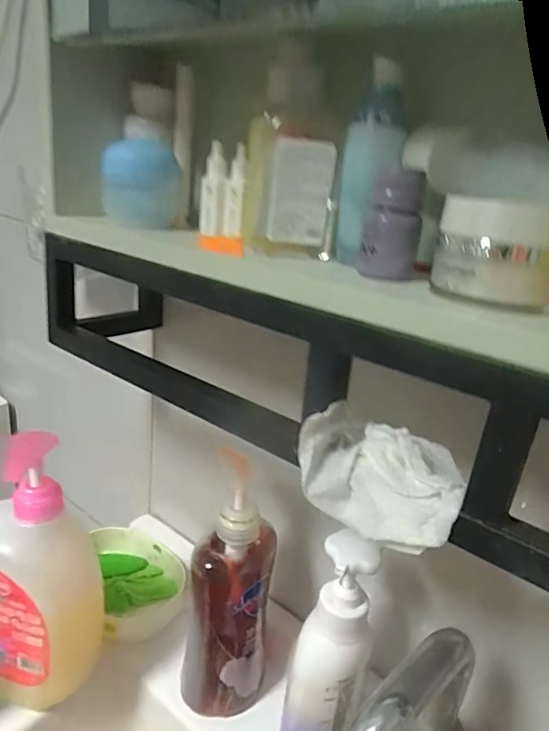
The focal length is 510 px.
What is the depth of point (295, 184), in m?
0.330
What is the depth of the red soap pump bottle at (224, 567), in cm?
43.9
